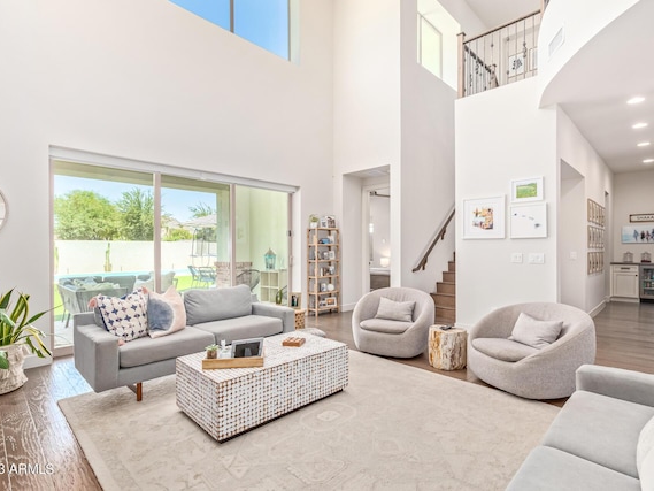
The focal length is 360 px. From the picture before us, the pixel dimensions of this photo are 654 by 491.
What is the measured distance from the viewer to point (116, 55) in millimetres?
4565

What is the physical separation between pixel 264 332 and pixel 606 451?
10.6ft

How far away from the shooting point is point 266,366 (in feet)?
8.38

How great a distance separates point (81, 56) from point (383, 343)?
4793 mm

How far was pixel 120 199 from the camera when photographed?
190 inches

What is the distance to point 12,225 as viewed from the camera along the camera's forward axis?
155 inches

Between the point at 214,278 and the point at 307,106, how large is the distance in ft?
11.5

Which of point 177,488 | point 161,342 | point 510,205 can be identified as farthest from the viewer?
point 510,205

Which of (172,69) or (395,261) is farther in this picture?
(395,261)

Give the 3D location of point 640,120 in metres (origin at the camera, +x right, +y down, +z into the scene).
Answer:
(4.20, -1.67, 4.66)

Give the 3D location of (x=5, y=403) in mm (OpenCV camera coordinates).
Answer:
(-2603, 1278, 3042)

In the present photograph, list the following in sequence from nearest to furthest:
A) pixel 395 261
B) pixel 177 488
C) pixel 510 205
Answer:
1. pixel 177 488
2. pixel 510 205
3. pixel 395 261

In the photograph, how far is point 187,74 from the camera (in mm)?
5164

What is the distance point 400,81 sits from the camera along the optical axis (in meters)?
6.07

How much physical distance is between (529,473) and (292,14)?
7.45 meters

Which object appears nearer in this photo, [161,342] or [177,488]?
[177,488]

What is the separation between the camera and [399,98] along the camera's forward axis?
239 inches

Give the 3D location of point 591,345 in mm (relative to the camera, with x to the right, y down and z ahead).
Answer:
(2161, 817, 2861)

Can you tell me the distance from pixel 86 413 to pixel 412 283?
475 centimetres

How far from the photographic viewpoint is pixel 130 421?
2.64 meters

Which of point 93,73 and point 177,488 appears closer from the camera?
point 177,488

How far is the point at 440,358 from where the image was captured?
3.59 meters

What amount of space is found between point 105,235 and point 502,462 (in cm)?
485
